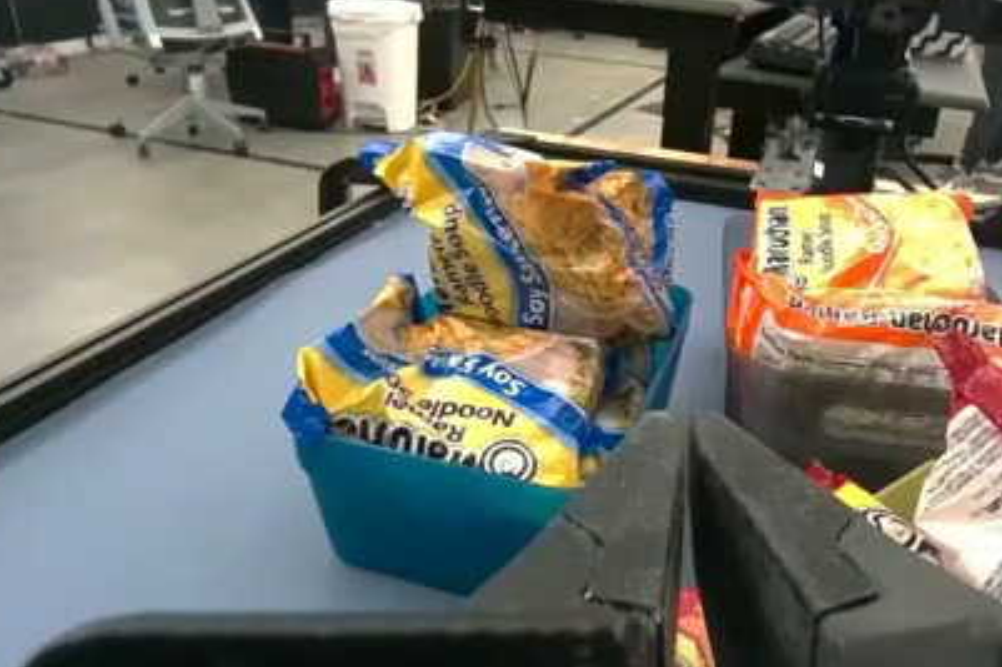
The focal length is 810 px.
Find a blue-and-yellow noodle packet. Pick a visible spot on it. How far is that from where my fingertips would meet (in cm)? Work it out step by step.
Where the fingertips would meet: at (687, 446), depth ≈ 11.0 cm
Blue-and-yellow noodle packet: at (550, 226), depth ≈ 33.6 cm
Forward = object depth - fingertip depth = 33.6 - 11.0 = 22.6 cm
Right of the fingertips ≈ -3.5 cm
Down from the fingertips ≈ -5.2 cm
Total distance = √(forward² + right² + down²) = √(22.6² + (-3.5)² + (-5.2)²) = 23.5 cm
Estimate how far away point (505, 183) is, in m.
0.331
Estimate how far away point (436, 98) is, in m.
4.335
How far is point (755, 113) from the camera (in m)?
1.144
